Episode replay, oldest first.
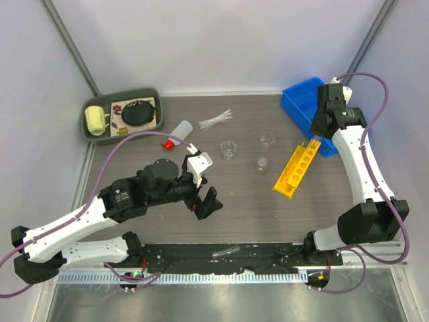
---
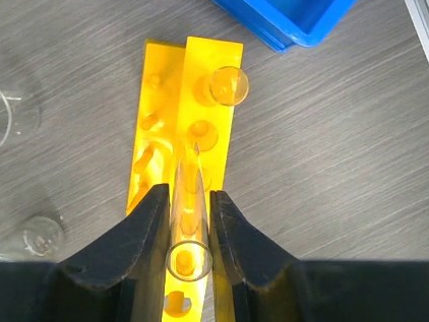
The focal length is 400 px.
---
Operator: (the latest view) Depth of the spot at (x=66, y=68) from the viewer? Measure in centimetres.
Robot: Around 35.1 centimeters.
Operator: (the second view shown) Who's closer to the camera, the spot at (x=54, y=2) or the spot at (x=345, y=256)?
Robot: The spot at (x=54, y=2).
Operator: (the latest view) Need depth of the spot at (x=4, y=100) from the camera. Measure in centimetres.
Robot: Around 34.4 centimeters.
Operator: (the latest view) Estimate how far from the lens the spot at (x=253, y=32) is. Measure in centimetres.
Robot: Around 35.0 centimeters.
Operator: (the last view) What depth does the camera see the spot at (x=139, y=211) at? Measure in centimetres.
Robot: Around 11.3 centimeters.
